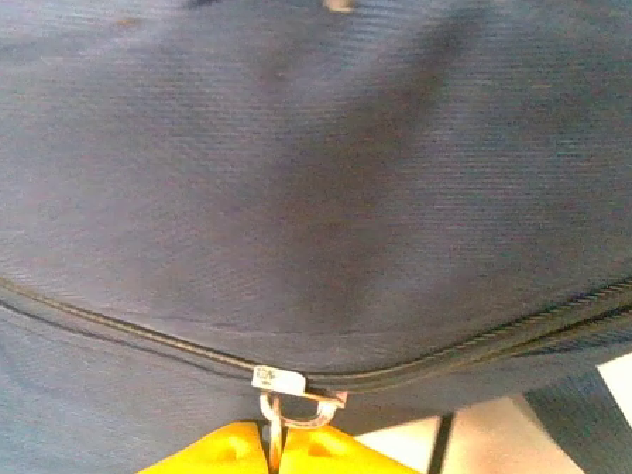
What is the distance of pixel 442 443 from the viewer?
0.157 metres

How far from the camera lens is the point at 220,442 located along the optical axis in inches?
3.19

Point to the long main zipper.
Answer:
(95, 318)

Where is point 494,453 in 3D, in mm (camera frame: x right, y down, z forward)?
(48, 59, 154)

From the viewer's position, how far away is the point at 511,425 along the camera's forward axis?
158mm

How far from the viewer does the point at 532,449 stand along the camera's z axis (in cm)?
15.4

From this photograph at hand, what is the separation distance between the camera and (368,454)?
0.256 ft

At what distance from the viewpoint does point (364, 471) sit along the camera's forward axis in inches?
2.88

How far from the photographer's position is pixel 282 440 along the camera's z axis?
8.3cm

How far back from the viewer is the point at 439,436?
15.8cm
